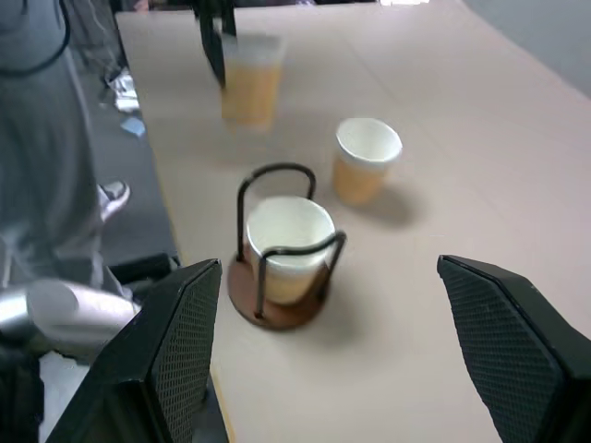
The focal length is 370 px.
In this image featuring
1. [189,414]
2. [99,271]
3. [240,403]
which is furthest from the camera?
[99,271]

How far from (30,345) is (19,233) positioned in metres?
0.384

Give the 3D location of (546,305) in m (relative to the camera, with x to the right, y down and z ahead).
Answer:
(0.051, 0.017, 0.072)

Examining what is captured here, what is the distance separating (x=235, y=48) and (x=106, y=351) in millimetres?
318

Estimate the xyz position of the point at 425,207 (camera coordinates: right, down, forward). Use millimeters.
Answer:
(166, -18, 450)

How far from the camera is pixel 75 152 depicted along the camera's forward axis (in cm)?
66.0

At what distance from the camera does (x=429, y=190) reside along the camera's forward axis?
0.468 m

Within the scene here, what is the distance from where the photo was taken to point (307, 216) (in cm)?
29.2

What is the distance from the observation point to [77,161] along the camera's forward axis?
0.671m

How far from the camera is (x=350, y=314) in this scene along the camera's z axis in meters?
0.356

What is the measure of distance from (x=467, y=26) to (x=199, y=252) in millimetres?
790

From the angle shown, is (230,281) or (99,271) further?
(99,271)

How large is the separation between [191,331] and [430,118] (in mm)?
569

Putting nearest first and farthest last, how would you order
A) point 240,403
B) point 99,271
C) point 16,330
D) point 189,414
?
point 189,414 < point 240,403 < point 16,330 < point 99,271

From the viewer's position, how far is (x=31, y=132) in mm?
575

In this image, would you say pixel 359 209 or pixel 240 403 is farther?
pixel 359 209

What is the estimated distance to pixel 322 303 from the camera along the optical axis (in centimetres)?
35.8

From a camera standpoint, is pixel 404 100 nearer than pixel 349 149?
No

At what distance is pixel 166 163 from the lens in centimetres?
44.4

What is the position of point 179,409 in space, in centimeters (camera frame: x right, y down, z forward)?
(-2.2, 3.6, 7.0)

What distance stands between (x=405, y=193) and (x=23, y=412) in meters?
0.477

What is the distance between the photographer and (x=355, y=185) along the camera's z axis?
1.346ft

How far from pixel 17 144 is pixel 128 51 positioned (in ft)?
0.762
